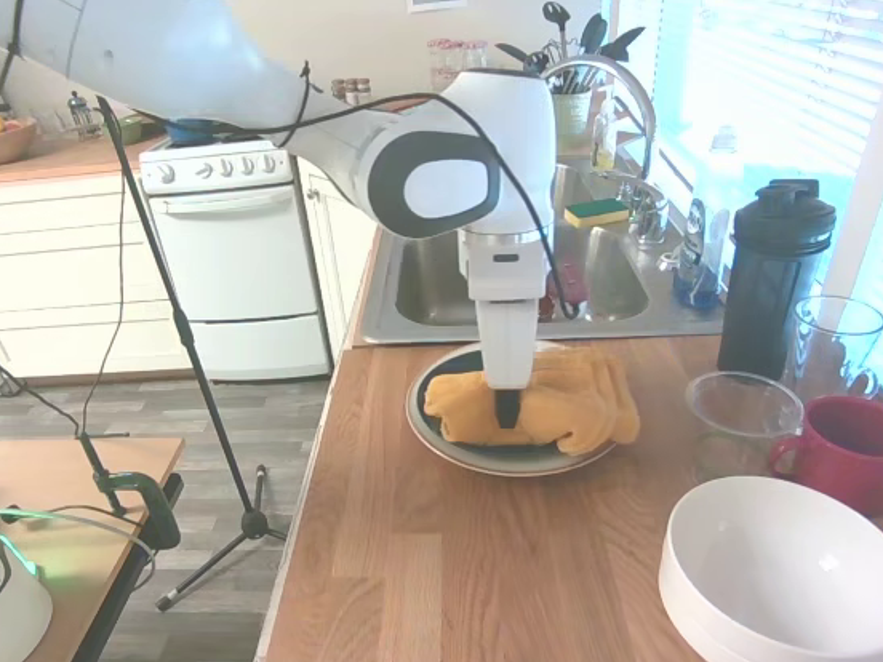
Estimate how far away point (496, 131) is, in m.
0.50
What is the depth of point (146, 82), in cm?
40.8
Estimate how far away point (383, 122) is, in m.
0.54
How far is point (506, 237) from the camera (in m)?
0.54
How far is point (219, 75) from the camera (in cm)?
45.1
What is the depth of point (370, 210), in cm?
50.9
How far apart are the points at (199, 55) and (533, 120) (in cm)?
25.7
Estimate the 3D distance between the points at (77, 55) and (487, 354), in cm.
36.4
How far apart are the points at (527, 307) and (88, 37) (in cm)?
36.5
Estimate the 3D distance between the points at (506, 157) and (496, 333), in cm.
14.3
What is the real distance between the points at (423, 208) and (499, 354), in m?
0.14
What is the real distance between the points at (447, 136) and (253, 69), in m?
0.17
